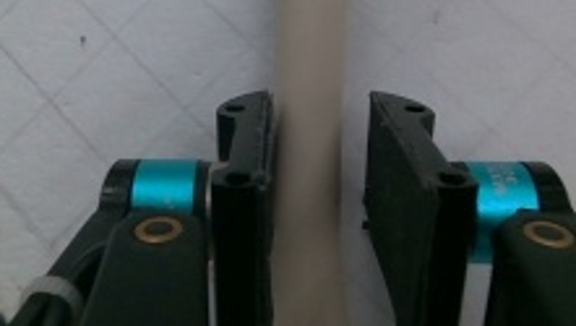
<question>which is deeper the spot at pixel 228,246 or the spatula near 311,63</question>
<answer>spatula near 311,63</answer>
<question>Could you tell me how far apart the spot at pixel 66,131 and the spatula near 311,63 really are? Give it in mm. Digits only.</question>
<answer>56</answer>
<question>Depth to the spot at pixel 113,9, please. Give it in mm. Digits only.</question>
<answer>122</answer>
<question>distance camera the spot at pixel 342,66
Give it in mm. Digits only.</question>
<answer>107</answer>
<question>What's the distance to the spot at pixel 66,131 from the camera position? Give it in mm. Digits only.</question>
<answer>120</answer>
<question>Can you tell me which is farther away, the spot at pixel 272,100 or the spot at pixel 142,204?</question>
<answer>spot at pixel 272,100</answer>
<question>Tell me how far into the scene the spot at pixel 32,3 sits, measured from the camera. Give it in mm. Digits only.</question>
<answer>124</answer>
